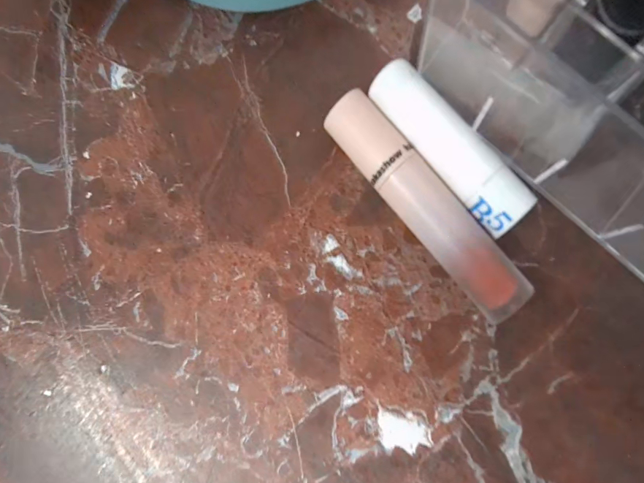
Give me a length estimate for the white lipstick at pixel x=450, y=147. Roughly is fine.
Around 7 cm long.
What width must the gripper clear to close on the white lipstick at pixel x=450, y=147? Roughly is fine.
Around 2 cm across.
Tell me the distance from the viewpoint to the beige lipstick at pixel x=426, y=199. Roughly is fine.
Close to 17 cm.
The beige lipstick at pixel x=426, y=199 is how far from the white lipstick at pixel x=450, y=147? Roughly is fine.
Just about 2 cm.
